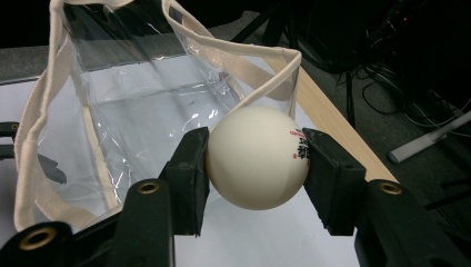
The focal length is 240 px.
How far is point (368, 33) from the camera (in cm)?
144.7
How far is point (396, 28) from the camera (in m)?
1.523
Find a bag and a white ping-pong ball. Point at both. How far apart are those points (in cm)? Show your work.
Bag: pixel (142, 80), depth ≈ 40.2 cm
White ping-pong ball: pixel (257, 156), depth ≈ 8.4 cm
Gap in the image plane ≈ 18.8 cm
Depth gap = 40.2 - 8.4 = 31.8 cm
Total distance = √(gap in the image plane² + depth gap²) = √(18.8² + 31.8²) = 36.9 cm
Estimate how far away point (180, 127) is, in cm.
37.6
